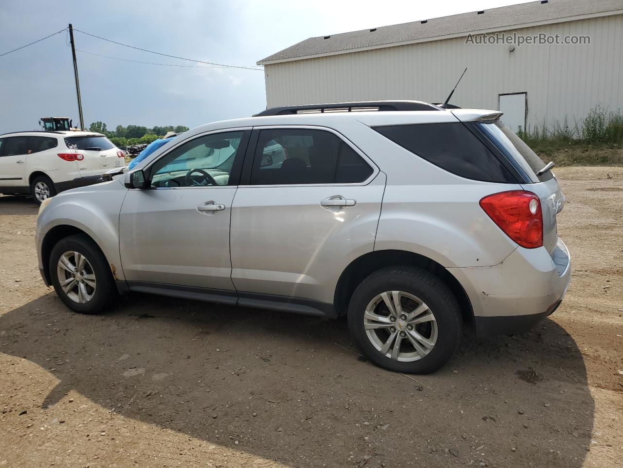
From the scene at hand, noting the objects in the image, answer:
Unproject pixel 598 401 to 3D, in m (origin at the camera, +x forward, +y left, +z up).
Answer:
(3.08, -1.77, -1.03)

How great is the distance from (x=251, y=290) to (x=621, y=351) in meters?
2.80

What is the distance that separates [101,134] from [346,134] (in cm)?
1059

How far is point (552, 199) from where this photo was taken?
3.28 metres

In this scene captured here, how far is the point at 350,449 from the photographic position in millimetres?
2721

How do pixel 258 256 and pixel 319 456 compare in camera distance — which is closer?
pixel 319 456

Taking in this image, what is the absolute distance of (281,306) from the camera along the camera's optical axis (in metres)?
3.81

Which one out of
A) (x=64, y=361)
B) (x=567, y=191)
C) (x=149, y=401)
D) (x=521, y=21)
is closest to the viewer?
(x=149, y=401)

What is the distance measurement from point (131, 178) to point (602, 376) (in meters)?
3.89

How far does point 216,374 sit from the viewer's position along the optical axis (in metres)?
3.58

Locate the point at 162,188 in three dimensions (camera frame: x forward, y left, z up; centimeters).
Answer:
(425, 127, 39)

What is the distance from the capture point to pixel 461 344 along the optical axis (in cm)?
391

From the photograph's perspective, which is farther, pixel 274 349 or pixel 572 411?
pixel 274 349

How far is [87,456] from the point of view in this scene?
2730 mm

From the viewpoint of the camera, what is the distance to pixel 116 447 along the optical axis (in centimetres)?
280

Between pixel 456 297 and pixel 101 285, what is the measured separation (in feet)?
10.3

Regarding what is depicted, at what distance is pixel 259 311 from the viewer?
477cm

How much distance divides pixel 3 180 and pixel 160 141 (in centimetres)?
584

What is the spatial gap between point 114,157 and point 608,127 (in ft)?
51.9

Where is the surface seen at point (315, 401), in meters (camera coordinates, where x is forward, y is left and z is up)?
(3.20, -0.02, -1.07)

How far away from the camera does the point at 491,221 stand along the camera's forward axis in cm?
304

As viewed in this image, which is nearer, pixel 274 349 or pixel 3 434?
pixel 3 434

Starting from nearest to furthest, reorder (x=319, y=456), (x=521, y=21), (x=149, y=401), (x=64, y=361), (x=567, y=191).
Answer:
1. (x=319, y=456)
2. (x=149, y=401)
3. (x=64, y=361)
4. (x=567, y=191)
5. (x=521, y=21)
